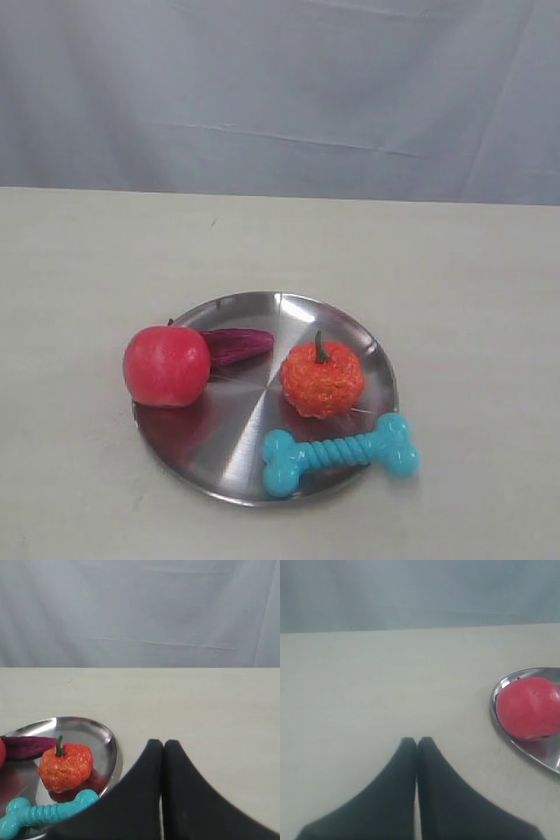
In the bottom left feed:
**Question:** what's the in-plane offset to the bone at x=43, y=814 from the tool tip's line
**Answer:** 145 millimetres to the left / 210 millimetres down

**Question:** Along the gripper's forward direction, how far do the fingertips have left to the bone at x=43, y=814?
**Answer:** 196 millimetres

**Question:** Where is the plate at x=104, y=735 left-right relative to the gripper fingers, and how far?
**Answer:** 94 millimetres to the left

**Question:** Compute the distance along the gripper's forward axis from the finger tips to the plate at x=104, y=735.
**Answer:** 366 millimetres

